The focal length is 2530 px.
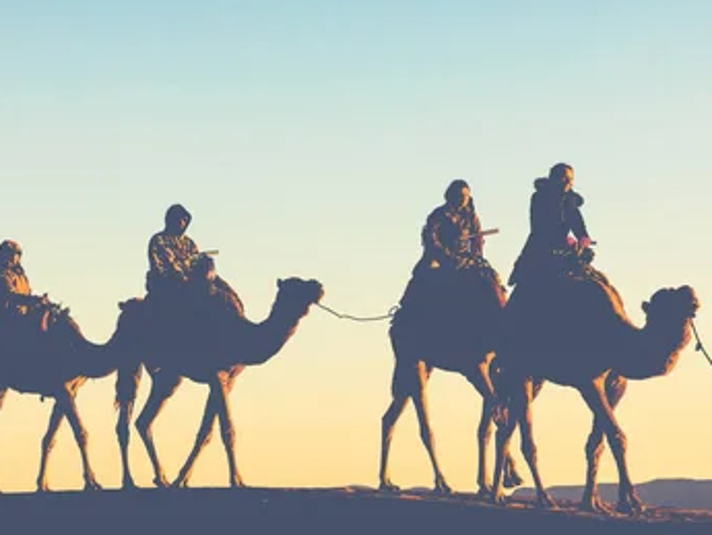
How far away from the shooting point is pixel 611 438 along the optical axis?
98.9ft

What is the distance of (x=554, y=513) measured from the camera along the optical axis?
29.5 meters

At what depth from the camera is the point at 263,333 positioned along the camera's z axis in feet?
110

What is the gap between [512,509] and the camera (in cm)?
2990

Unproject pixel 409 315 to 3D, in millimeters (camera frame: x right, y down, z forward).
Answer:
(697, 617, 32905)

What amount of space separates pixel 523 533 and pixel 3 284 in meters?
10.3

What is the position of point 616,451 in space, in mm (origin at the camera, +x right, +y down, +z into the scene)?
(3091, 2183, 30084)

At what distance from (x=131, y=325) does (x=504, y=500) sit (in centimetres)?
645

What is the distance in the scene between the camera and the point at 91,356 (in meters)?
35.3

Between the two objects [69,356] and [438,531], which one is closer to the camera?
[438,531]

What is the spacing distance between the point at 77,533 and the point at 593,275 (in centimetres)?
704

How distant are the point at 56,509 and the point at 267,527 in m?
3.30

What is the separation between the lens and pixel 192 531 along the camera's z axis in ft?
96.1

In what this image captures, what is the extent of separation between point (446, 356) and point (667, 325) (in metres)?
3.33

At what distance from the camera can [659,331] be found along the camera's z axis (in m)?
30.5

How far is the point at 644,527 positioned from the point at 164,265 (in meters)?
8.21

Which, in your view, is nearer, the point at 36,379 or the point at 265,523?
the point at 265,523

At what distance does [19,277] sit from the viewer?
118 feet

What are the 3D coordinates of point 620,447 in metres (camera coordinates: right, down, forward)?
(3.14, 2.14, 30.10)

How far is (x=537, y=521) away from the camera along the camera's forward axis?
28.9m
